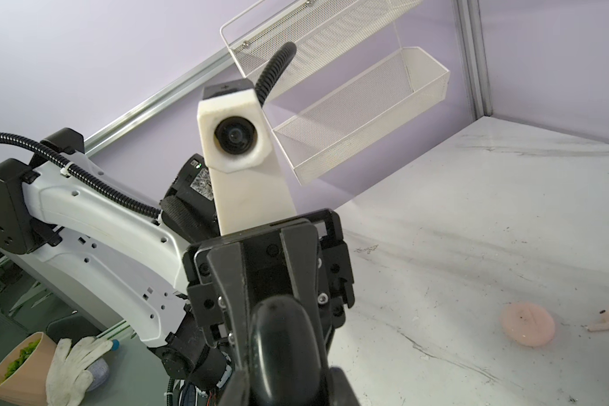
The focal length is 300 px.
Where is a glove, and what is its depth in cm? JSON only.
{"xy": [69, 380], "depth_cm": 66.1}
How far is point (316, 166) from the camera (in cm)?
56.5
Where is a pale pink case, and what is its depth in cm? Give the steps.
Position in the image: (526, 324)
Edges: (528, 302), (528, 346)
Size in the image = 346 - 302 = 44 px
True size: about 5.2 cm
Depth = focal length * true size / size in the image = 300 * 5.2 / 44 = 35.5 cm
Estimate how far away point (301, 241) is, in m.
0.156
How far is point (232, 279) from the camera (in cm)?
14.0
